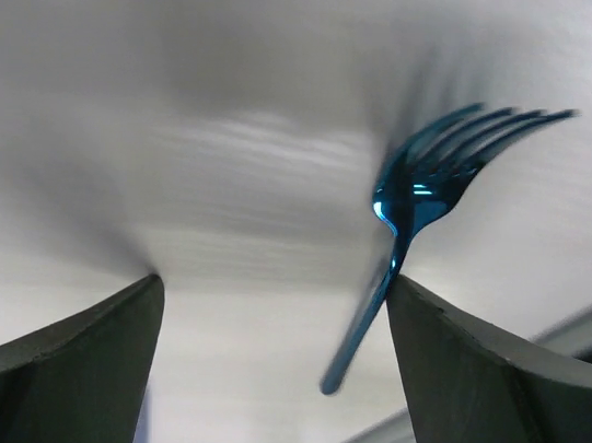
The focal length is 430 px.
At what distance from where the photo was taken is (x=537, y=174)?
0.114 m

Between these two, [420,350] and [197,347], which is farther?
[197,347]

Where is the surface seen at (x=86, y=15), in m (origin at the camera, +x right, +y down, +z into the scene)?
(-0.038, -0.037, 0.075)

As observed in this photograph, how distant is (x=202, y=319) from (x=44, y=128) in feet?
0.331

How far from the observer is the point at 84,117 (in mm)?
93

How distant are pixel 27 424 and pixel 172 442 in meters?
0.321

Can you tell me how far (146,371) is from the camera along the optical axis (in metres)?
0.130

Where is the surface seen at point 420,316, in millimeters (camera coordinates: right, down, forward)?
(33, 25, 114)

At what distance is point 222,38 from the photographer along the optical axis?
81 millimetres

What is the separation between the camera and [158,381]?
228 millimetres

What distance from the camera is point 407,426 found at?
12.91 inches

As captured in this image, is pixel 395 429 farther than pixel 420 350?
Yes

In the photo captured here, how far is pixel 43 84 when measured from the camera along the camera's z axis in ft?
0.282

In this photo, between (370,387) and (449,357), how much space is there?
170 millimetres

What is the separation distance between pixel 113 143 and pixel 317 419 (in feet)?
0.874

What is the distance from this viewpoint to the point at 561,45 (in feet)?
0.279

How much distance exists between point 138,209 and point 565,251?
0.448 ft

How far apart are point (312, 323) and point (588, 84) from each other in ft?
0.410

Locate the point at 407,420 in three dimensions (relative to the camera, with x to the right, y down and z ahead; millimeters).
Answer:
(83, 148, 317)

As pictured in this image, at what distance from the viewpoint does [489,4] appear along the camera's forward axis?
78mm

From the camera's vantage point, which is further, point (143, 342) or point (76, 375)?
point (143, 342)

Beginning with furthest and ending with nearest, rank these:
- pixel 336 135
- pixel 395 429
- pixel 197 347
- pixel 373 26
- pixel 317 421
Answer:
pixel 395 429, pixel 317 421, pixel 197 347, pixel 336 135, pixel 373 26

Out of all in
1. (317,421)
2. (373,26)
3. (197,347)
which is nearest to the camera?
(373,26)
